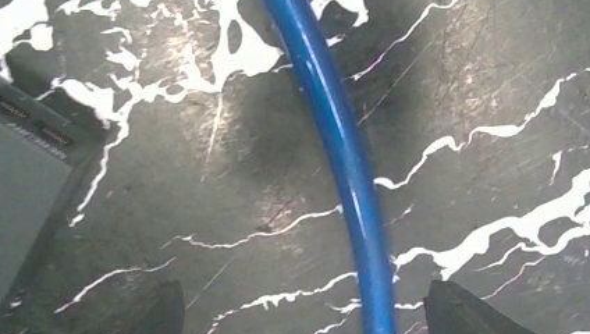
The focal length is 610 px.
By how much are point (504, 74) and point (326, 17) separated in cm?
5.7

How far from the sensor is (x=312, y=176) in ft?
0.657

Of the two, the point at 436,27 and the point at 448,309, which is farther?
the point at 436,27

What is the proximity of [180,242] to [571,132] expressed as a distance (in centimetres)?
13.5

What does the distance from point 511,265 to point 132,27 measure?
14.7 cm

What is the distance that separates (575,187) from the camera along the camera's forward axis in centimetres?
19.5

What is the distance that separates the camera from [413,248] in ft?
0.680

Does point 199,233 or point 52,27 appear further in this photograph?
point 199,233

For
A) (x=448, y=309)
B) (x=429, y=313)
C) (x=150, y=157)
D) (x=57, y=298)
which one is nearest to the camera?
(x=448, y=309)

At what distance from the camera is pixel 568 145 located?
19.0 cm

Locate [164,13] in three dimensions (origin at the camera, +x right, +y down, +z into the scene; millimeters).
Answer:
(-38, -45, 185)

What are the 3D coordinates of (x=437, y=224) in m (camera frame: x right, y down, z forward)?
(0.049, 0.020, 0.203)

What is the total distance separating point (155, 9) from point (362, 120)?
71 millimetres

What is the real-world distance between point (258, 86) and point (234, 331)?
0.310 feet

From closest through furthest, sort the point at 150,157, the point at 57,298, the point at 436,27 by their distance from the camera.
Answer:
the point at 436,27, the point at 150,157, the point at 57,298

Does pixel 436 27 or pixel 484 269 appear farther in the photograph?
pixel 484 269

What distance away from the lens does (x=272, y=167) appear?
0.200 metres

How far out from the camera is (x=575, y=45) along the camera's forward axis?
0.179 m

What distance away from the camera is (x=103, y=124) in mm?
199

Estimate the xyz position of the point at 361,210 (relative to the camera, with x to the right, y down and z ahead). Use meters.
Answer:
(0.022, 0.014, 0.194)

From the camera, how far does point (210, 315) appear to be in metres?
0.223

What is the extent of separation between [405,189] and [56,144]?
4.32 inches

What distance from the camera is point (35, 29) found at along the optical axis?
0.189 meters
